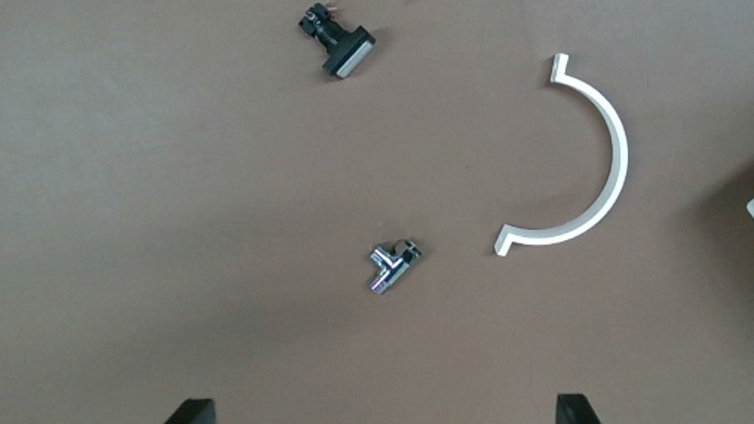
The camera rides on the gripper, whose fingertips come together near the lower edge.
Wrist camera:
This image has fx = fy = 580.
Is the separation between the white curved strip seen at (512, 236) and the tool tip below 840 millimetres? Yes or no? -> yes
